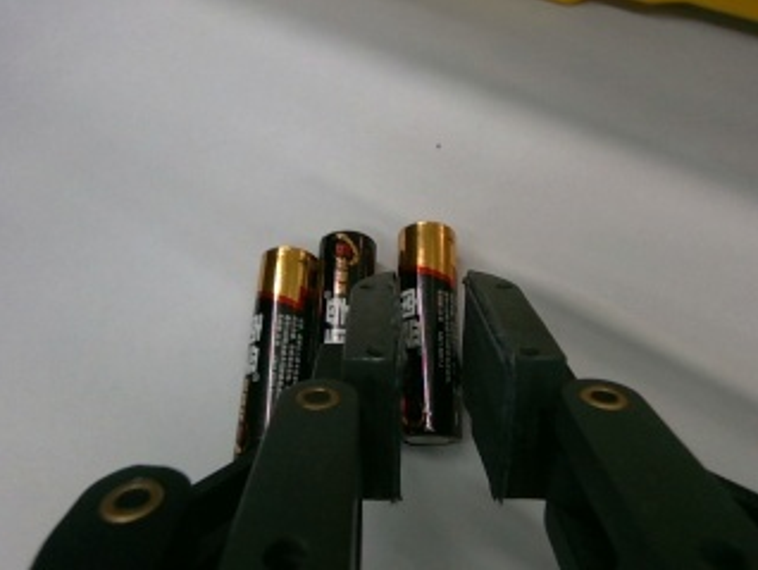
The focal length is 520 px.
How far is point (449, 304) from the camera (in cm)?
9.5
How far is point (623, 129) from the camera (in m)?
0.139
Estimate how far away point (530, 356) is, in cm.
6.9
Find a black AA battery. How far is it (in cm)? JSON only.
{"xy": [432, 404], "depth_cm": 8.8}
